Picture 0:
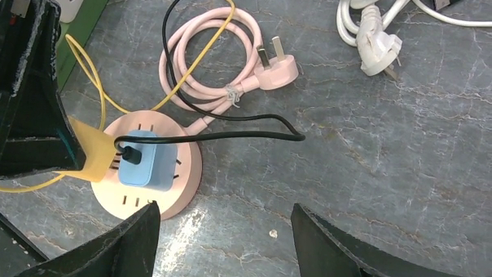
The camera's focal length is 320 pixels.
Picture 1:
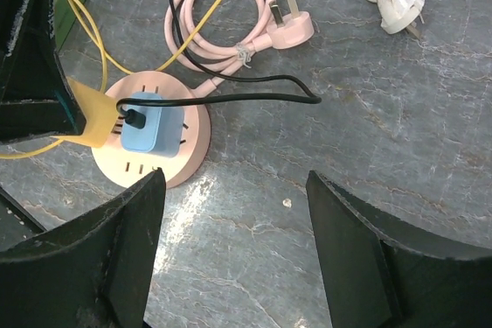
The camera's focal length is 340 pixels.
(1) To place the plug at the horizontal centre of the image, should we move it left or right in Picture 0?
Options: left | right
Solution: left
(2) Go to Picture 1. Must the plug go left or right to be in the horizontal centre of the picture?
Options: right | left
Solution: left
